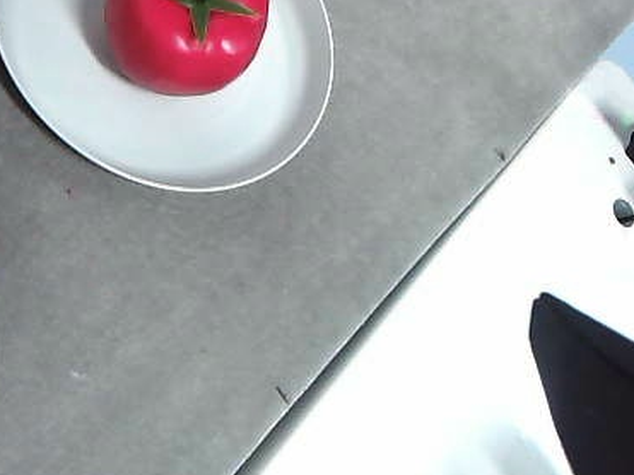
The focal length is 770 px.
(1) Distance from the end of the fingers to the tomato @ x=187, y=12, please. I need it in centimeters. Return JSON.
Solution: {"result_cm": 25.0}
